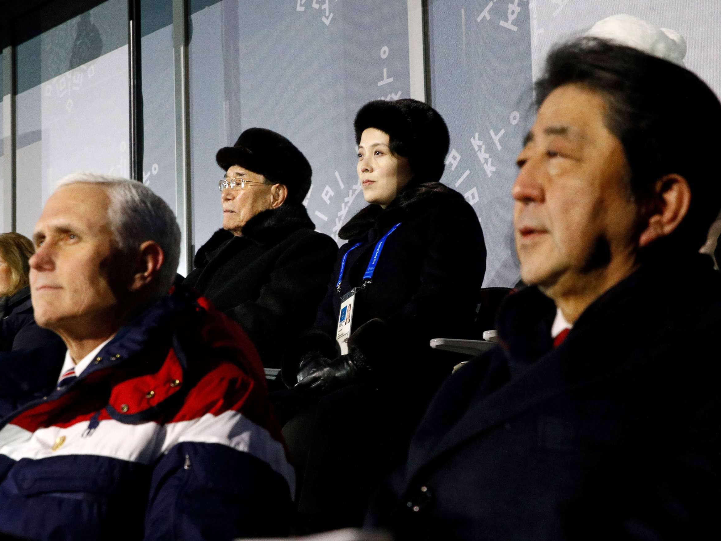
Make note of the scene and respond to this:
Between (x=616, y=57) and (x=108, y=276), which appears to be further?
(x=108, y=276)

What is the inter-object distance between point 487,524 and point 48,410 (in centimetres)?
104

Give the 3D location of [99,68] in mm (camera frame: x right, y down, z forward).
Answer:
(-2075, -1608, 7441)

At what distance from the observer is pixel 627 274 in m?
1.42

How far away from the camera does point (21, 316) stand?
15.0 ft

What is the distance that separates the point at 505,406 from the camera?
1.33m

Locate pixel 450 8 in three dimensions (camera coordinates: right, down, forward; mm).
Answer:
(468, -1363, 4879)

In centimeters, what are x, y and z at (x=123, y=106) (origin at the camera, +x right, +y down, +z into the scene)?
(-183, -126, 720)

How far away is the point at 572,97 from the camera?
4.86 feet

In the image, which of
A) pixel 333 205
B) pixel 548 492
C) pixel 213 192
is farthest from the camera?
pixel 213 192

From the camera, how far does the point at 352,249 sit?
11.4ft

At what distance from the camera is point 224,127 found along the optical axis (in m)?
6.48

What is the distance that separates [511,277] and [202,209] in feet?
9.34

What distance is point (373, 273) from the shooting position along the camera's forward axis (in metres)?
3.23

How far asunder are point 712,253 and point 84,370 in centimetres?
173

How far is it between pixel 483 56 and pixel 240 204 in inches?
57.3

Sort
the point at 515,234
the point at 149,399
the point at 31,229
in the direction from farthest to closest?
the point at 31,229 > the point at 149,399 > the point at 515,234

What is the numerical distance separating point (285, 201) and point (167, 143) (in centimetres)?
284

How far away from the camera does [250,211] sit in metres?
4.21

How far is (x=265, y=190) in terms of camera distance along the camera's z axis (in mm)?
4286

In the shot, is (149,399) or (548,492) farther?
(149,399)

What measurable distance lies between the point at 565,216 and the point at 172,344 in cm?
90

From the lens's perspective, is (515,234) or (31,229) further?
(31,229)
